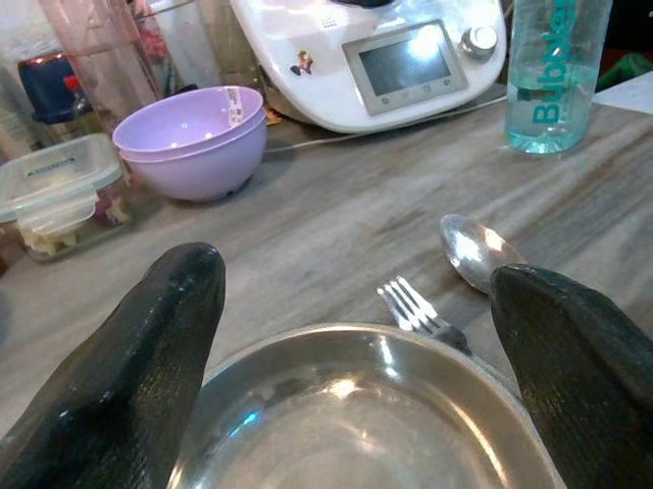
Tell me how far into the scene the spot at pixel (119, 46) sits, measured from the camera. In meters, please. Round it. Answer in JSON.

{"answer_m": 0.42}

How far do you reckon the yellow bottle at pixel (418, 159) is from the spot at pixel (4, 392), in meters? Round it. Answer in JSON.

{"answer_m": null}

please estimate depth for the spot at pixel (246, 83)
In meters, please. Round it. Answer in JSON.

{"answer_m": 0.61}

Is the plate at pixel (348, 418) less than 0.12m away from where the picture was taken? Answer in JSON.

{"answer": false}

